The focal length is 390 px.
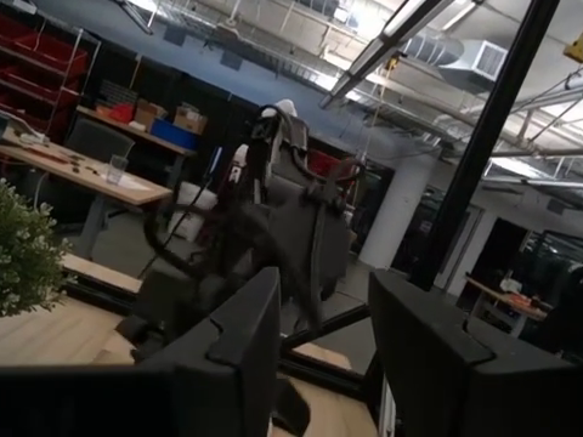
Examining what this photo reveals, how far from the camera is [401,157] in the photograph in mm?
5314

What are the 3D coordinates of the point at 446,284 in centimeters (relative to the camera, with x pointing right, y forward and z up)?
(209.1, 529.4, -89.3)

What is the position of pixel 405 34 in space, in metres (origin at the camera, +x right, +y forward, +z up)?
(0.842, 2.912, 1.365)

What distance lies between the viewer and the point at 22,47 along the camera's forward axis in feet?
13.143

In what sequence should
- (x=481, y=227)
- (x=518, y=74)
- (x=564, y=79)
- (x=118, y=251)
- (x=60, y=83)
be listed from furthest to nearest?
(x=481, y=227), (x=60, y=83), (x=564, y=79), (x=118, y=251), (x=518, y=74)

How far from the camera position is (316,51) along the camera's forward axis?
4528 mm

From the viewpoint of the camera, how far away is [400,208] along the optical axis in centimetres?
522.1

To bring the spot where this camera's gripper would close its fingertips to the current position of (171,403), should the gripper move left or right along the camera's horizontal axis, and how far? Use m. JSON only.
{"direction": "left", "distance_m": 0.021}

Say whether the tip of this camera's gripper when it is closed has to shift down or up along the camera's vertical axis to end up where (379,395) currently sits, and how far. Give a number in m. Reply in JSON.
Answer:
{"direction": "down", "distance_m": 0.314}

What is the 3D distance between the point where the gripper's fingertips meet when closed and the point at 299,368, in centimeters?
70.5

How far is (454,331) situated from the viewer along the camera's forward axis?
0.069 metres

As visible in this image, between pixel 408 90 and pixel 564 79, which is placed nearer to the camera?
pixel 564 79

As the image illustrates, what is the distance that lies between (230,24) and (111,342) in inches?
181.38

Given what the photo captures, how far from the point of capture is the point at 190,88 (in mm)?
4666

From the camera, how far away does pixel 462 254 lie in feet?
17.235

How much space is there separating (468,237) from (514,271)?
2.340 feet

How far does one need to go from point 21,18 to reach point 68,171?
3.237m

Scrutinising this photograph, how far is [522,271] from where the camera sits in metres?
5.051

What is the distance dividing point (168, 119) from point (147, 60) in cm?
73.8

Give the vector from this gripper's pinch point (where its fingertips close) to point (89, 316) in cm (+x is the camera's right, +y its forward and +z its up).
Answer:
(-35.8, 56.0, -14.8)

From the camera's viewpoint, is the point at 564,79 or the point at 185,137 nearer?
the point at 564,79

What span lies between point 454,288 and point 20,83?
5656 millimetres

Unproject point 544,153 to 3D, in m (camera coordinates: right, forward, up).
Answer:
(3.076, 4.749, 0.790)

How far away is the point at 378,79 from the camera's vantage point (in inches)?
188.48

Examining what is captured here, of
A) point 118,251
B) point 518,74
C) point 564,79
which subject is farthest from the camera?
point 564,79

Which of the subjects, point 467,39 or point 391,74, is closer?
point 467,39

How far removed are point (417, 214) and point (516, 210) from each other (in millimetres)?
1285
